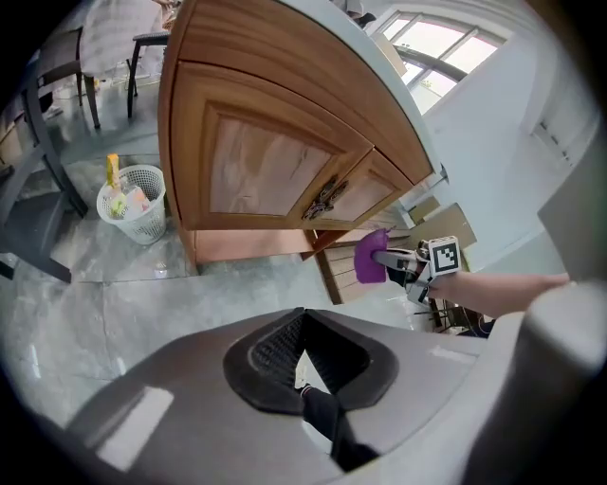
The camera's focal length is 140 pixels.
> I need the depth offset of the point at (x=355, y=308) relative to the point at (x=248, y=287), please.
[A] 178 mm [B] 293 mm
[B]
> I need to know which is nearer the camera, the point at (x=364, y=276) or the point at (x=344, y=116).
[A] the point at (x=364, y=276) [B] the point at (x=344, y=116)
[B]
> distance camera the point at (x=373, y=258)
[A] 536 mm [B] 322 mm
[B]
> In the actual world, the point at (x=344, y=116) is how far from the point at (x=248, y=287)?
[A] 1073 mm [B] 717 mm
[B]
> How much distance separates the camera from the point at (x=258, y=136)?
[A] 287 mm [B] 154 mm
[B]
